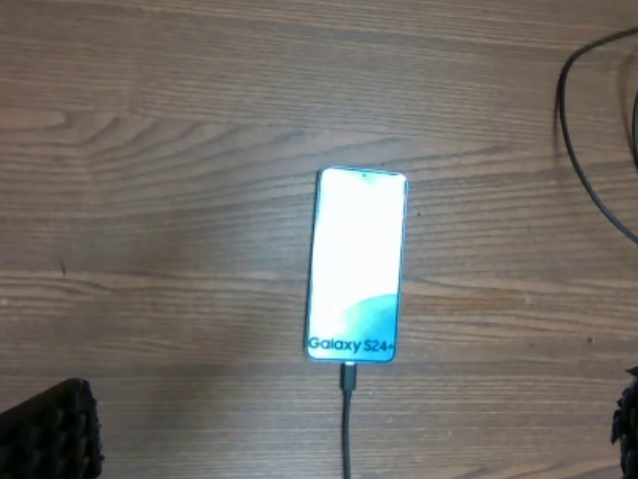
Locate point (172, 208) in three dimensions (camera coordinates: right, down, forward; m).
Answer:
(-0.114, -0.024, 0.406)

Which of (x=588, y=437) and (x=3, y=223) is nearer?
(x=3, y=223)

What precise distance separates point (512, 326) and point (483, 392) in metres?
0.06

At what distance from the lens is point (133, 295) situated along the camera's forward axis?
39.9cm

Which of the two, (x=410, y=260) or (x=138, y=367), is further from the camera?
(x=410, y=260)

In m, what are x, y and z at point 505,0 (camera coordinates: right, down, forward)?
(0.174, -0.221, 0.456)

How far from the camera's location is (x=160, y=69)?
0.41m

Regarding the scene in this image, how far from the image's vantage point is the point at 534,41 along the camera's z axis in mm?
459

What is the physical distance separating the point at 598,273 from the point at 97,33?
18.78 inches

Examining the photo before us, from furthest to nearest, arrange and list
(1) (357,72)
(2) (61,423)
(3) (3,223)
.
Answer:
(1) (357,72) > (3) (3,223) > (2) (61,423)

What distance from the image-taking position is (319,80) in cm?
42.7

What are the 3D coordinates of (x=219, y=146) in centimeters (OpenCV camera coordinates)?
(-7.9, -7.5, 41.3)

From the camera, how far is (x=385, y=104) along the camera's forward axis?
17.12 inches

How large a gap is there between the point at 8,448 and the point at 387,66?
16.39 inches

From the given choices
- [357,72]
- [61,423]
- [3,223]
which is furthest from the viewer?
[357,72]

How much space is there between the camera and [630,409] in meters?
0.09

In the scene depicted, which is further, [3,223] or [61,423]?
[3,223]

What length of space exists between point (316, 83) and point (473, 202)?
0.17m

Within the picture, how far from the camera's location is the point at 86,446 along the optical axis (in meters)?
0.10

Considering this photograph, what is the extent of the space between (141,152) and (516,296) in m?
0.34

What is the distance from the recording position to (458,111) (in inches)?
17.51

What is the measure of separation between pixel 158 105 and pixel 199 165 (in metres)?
0.06

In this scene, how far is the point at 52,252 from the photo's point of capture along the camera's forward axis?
392 millimetres
